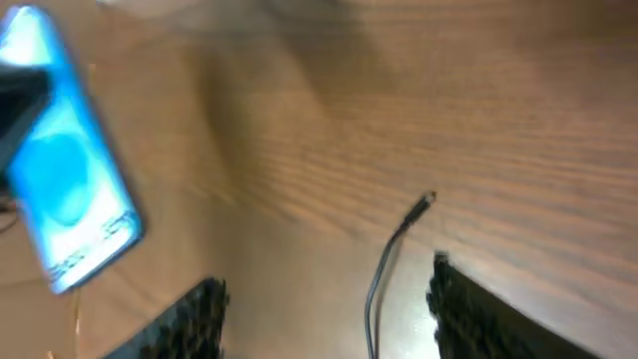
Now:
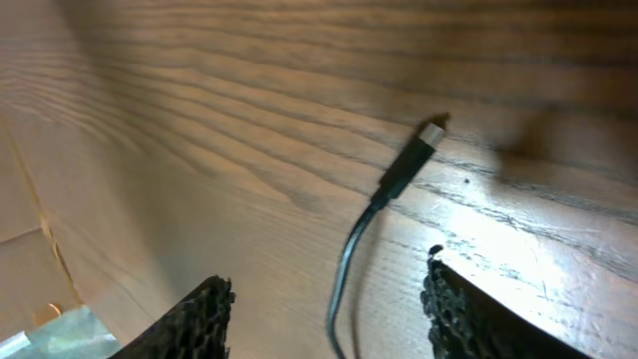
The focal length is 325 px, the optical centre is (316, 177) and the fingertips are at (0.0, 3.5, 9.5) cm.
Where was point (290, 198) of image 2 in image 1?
[348, 234]
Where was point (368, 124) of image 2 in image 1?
[398, 194]
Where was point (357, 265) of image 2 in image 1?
[385, 272]
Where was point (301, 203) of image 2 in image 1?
[354, 237]
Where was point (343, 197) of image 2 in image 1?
[380, 232]
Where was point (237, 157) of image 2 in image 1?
[317, 209]
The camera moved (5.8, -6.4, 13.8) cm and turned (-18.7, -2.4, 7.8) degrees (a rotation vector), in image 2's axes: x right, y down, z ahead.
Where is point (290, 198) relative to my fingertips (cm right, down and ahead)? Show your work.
Same point in image 1: (348, 234)
Lens distortion: small
Corrected for the turn = (348, 234) rotated by (18.7, 2.4, -7.8) degrees = (362, 121)
Parallax in y = 121 - 198 = -77 px
Pixels from centre = 121 - 177 = -56 px
Depth = (focal length × move down - pixels from centre × move ahead) / parallax = (325 × (-6.4) - (-56) × 13.8) / (-77) = (-2080 - (-772.8)) / (-77) = -1307.2 / (-77) = 17.0 cm
Right of the camera = (x - centre x) × depth / focal length = (290 - 316) × 17.0 / 325 = -1.4 cm
Down from the camera = (y - centre y) × depth / focal length = (198 - 177) × 17.0 / 325 = 1.1 cm
Offset = (right, down, depth) - fingertips = (-1.4, 1.1, 17.0) - (0.0, 3.5, 9.5) = (-1.4, -2.4, 7.5) cm
If I closed now, would that point be between the fingertips? no
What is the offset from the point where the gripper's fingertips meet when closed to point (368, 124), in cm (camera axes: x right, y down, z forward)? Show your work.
Same point in image 1: (398, 194)
Lens distortion: small
Corrected for the turn = (398, 194) rotated by (18.7, 2.4, -7.8) degrees = (411, 72)
Parallax in y = 72 - 124 = -52 px
Pixels from centre = 72 - 177 = -105 px
Depth = (focal length × move down - pixels from centre × move ahead) / parallax = (325 × (-6.4) - (-105) × 13.8) / (-52) = (-2080 - (-1449)) / (-52) = -631 / (-52) = 12.1 cm
Right of the camera = (x - centre x) × depth / focal length = (368 - 316) × 12.1 / 325 = 1.9 cm
Down from the camera = (y - centre y) × depth / focal length = (124 - 177) × 12.1 / 325 = -2.0 cm
Offset = (right, down, depth) - fingertips = (1.9, -2.0, 12.1) - (0.0, 3.5, 9.5) = (1.9, -5.5, 2.6) cm
If I closed now, would that point be between the fingertips? no
